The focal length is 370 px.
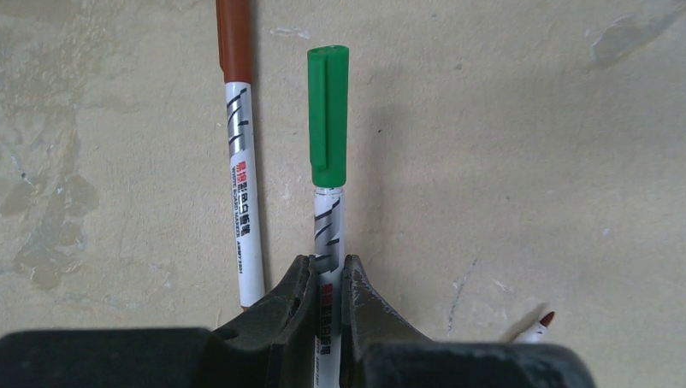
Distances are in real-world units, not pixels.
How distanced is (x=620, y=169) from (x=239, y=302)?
0.555 feet

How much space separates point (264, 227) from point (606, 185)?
0.143 metres

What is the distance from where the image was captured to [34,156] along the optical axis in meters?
0.171

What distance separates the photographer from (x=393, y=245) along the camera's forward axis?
6.13 inches

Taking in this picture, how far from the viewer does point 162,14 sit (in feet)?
0.527

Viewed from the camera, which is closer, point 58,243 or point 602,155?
point 602,155

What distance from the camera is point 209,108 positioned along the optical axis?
16.1cm

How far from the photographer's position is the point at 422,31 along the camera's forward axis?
0.490 ft

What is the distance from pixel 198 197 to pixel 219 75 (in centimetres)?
5.4

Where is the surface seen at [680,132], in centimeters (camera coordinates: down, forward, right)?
(-2.4, 14.1, 13.3)

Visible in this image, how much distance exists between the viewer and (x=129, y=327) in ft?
0.559

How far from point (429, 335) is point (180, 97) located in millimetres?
149

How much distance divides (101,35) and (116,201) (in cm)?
7.3

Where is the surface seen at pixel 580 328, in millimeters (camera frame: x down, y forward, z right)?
(56, 149, 99)

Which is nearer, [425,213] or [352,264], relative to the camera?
[352,264]

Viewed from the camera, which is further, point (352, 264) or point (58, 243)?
point (58, 243)

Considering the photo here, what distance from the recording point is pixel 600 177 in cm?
14.5

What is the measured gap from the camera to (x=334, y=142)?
0.360 feet

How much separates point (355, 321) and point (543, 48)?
0.434 ft

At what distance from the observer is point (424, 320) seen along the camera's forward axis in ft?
0.512

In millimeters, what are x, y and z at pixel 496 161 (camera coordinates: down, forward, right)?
(-13, 149, 63)

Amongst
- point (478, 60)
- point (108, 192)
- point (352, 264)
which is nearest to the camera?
point (352, 264)

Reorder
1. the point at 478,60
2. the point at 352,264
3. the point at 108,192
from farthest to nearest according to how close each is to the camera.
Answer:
the point at 108,192
the point at 478,60
the point at 352,264
